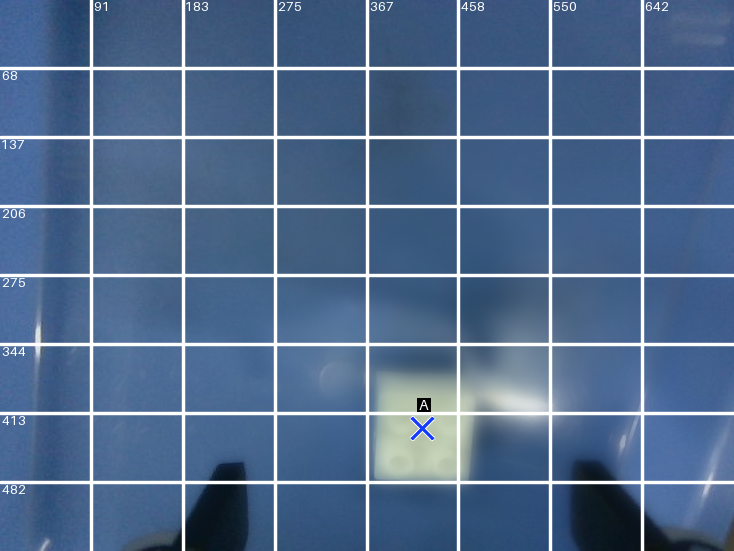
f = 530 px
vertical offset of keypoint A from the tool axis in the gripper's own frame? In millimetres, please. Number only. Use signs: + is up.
7
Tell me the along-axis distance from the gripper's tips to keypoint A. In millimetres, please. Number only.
14
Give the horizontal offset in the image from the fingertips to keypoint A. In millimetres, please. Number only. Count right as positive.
5
